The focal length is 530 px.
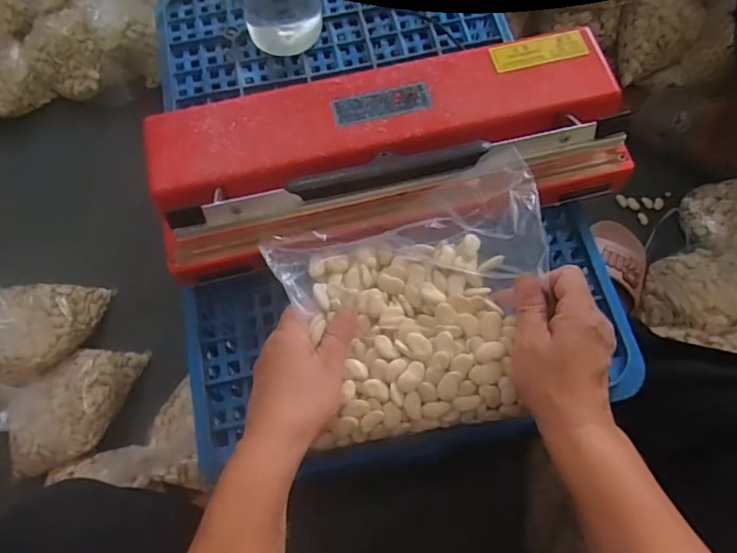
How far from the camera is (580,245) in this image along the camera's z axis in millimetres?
525

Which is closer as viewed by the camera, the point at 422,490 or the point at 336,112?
the point at 336,112

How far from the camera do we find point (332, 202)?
0.453 m

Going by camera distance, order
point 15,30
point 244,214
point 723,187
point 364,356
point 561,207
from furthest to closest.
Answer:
point 15,30 > point 723,187 > point 561,207 > point 244,214 > point 364,356

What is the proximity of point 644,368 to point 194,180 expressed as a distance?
43.0cm

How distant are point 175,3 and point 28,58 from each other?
17.58 inches

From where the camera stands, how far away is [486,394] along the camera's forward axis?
1.275 ft

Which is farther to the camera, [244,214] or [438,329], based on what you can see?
[244,214]

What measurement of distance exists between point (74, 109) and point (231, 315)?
0.834 metres

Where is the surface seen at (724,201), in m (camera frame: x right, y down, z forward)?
(0.547, -0.115, 0.818)

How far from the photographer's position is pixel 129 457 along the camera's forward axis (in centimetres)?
68.3

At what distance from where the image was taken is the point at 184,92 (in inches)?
23.67

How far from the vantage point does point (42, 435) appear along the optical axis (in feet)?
2.217

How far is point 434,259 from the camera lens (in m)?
0.434

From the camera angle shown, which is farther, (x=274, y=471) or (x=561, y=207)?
(x=561, y=207)

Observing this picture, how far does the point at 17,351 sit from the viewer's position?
0.722 m

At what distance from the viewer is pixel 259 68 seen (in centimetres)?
61.2

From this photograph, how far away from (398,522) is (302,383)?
444 mm

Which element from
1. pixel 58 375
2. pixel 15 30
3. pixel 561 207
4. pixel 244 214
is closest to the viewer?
pixel 244 214

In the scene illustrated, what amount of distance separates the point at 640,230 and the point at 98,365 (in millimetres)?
839

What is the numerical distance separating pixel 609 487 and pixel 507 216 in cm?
19.5

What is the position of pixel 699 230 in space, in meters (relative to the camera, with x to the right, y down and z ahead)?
(0.504, -0.070, 0.810)

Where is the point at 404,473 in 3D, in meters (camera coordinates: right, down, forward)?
(0.048, 0.267, 0.722)
